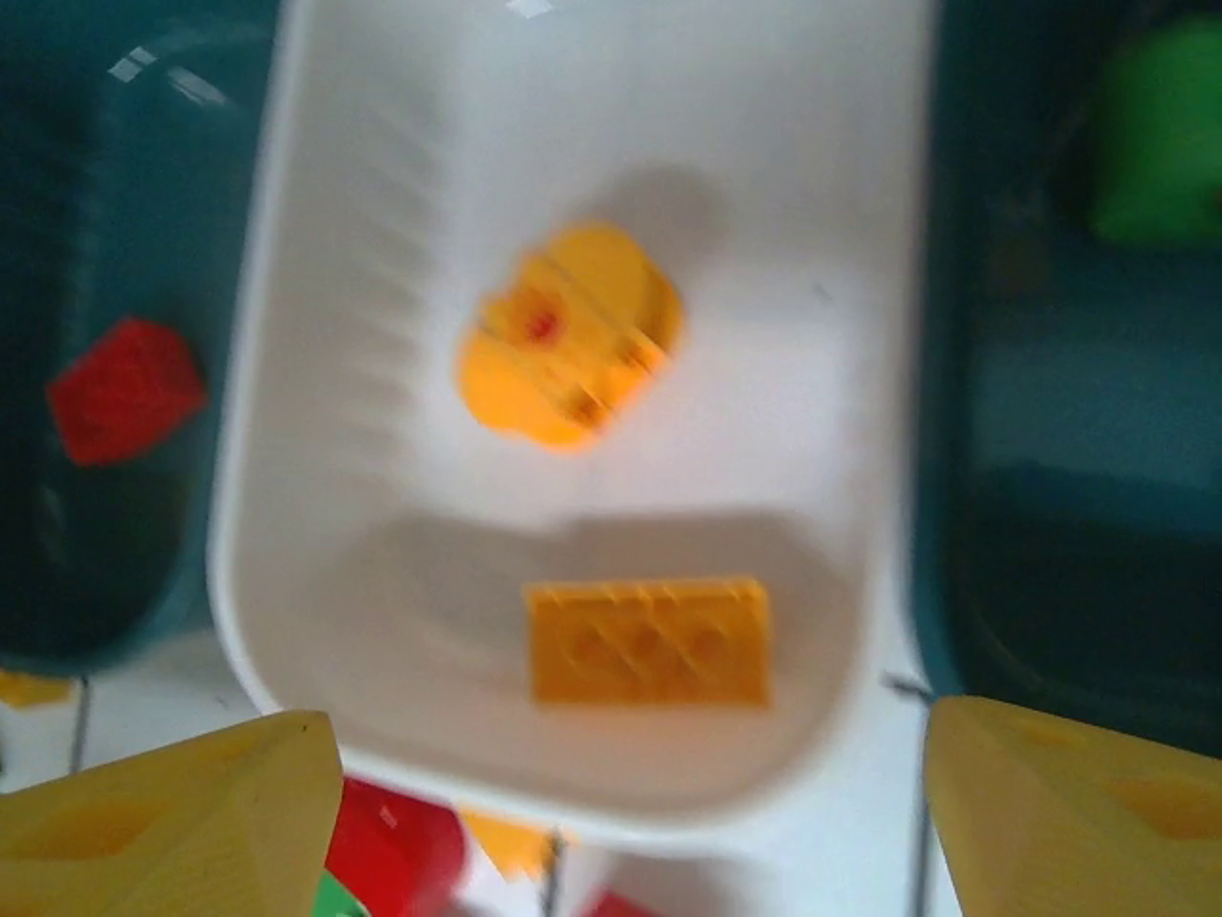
Next: overall length of the red lego seen at (125,386).
[1] 56 mm
[2] 93 mm
[3] 33 mm
[4] 155 mm
[1]
What is the true 3D distance from the red lego seen at (125,386) to the white container seen at (802,289)?
[1] 231 mm
[2] 550 mm
[3] 150 mm
[4] 357 mm
[1]
What's the depth to the green lego seen at (1156,136)?
[1] 153 mm
[2] 109 mm
[1]
Say which is nearer to the lens: the white container or the red lego seen at (125,386).
[1] the white container
[2] the red lego
[1]
